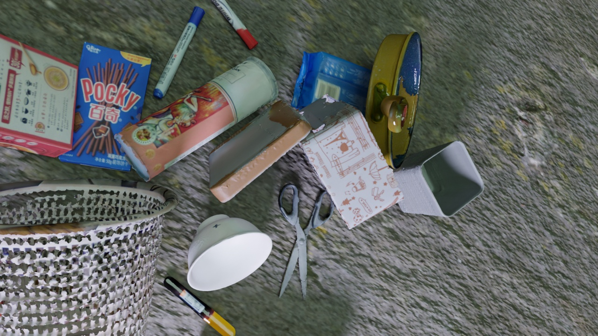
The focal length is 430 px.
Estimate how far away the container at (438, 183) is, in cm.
67.2
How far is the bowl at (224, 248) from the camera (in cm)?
57.2
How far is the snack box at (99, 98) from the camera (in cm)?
56.1
